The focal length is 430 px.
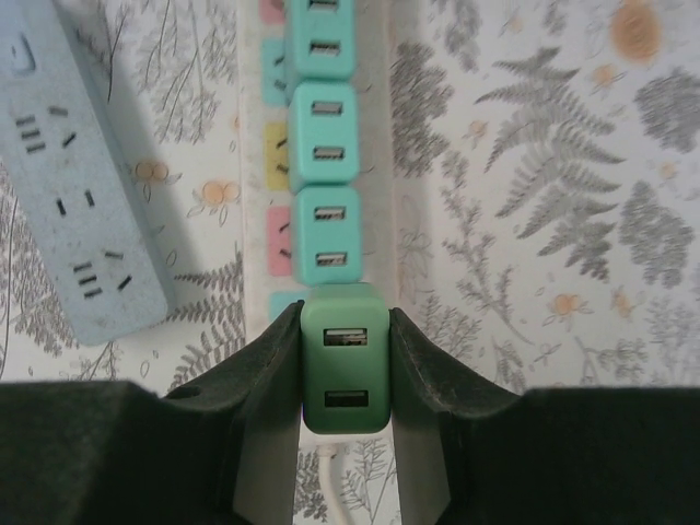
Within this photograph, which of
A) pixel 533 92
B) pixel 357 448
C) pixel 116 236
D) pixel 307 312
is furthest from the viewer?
pixel 533 92

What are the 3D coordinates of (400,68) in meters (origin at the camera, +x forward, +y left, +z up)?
(0.258, -0.029, 0.116)

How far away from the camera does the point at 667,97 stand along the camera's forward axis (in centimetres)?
29.6

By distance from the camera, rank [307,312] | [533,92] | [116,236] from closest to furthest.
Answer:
[307,312] < [116,236] < [533,92]

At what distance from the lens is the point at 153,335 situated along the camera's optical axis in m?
0.227

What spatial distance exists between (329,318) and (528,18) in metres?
0.262

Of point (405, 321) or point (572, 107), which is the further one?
point (572, 107)

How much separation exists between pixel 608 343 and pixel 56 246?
32.3cm

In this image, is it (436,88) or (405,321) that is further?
(436,88)

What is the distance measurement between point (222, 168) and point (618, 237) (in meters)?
0.257

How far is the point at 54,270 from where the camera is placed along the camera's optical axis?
0.635 feet

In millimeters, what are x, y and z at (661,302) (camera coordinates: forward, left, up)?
(291, -211, -28)

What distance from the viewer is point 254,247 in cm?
20.9

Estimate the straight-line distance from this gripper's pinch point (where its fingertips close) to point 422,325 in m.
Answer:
0.118

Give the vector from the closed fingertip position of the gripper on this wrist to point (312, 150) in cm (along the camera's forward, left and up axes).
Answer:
(2.1, 1.4, 6.3)

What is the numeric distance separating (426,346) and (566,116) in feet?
0.797

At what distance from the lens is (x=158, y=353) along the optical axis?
0.227 metres

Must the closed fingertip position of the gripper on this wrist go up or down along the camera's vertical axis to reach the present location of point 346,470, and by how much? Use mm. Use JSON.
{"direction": "down", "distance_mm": 102}

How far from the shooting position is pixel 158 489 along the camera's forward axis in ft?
0.128

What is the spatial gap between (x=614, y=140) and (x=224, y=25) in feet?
0.842

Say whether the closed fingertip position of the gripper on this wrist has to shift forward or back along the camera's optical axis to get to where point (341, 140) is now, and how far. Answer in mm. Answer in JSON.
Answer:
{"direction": "forward", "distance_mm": 23}

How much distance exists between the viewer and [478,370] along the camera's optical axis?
0.865 ft

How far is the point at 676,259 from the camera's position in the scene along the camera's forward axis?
29.4 centimetres

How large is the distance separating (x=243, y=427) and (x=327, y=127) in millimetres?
139

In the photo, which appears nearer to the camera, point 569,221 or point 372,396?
point 372,396

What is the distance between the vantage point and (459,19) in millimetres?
266

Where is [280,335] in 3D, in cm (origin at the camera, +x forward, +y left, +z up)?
(11.2, 1.9, -1.9)
